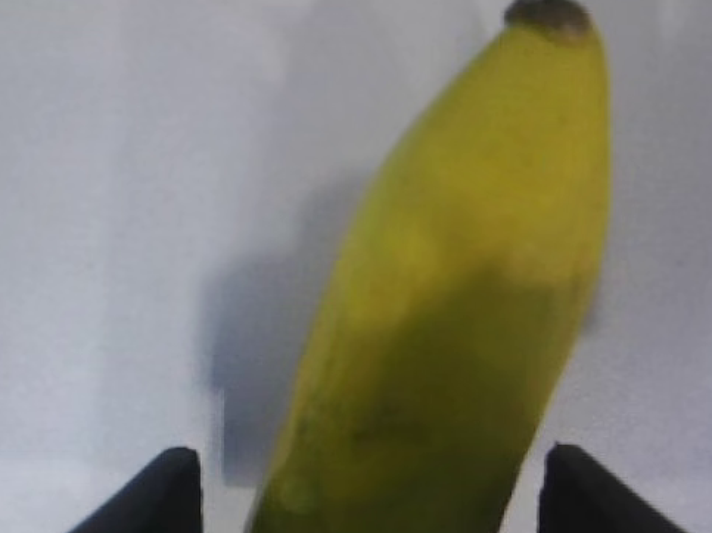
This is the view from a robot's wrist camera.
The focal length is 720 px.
My fingers vs the banana at pixel <447, 376>: how far apart, left to right?
-> 0.9 cm right
How far above or below the gripper's pointing line is the banana at pixel <447, 376> in the wrist camera image?
a) 3.3 cm down
b) 3.3 cm up
-> b) 3.3 cm up
